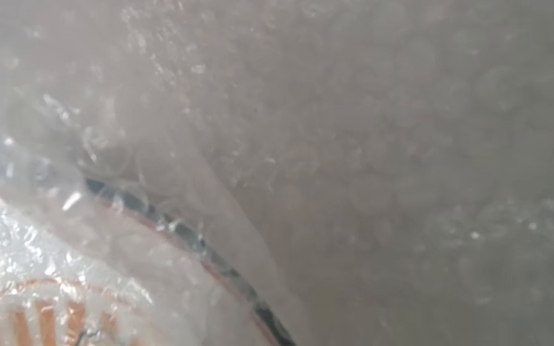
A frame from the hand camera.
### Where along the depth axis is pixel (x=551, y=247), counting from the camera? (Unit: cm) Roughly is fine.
12 cm.

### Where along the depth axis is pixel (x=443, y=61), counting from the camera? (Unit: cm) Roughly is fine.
12 cm.

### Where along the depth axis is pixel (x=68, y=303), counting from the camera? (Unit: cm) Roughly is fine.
12 cm.

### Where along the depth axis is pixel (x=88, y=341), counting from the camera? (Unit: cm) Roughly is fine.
12 cm.

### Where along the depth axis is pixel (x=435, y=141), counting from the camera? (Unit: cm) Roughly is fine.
12 cm.

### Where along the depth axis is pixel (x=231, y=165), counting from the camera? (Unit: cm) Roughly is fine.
12 cm.

